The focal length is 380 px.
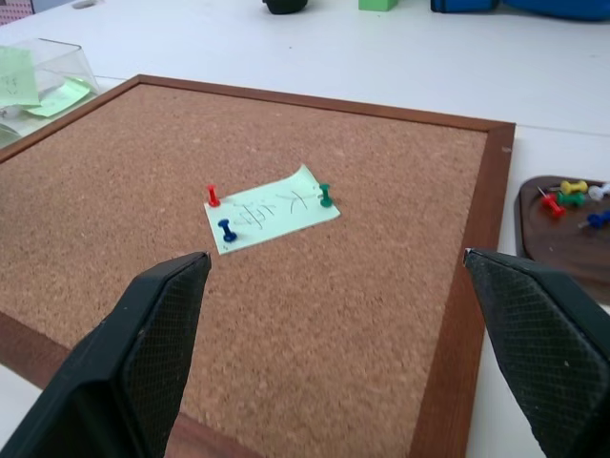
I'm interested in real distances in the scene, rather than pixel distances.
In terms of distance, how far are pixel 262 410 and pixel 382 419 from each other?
4.6 cm

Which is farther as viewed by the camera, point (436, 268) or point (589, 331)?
point (436, 268)

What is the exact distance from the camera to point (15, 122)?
389 millimetres

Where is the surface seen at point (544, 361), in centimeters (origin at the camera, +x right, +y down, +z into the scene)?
(4.5, 2.4, 6.9)

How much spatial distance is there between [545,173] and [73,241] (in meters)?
0.313

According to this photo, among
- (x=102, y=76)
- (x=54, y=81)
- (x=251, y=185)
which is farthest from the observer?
(x=102, y=76)

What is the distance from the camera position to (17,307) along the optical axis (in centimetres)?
19.5

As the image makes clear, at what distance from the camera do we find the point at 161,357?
0.230 feet

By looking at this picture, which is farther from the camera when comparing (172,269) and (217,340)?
(217,340)

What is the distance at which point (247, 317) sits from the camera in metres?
0.179

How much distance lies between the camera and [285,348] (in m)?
0.165

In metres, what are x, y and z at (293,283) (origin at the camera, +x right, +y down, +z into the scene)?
(-0.004, 0.028, 0.191)

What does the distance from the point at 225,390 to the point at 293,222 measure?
10.4 cm

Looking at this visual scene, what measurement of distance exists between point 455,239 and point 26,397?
0.719 ft

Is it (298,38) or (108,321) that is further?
(298,38)

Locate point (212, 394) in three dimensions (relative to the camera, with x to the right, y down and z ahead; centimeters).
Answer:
(-3.6, 6.7, 15.3)

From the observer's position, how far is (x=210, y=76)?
1.448 ft

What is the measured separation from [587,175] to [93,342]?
302mm

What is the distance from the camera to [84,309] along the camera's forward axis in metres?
0.190

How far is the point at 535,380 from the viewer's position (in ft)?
0.236

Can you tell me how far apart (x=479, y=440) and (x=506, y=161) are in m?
0.179

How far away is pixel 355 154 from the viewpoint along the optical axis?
10.79 inches

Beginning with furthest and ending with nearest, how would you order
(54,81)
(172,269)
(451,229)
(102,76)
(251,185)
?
(102,76) → (54,81) → (251,185) → (451,229) → (172,269)
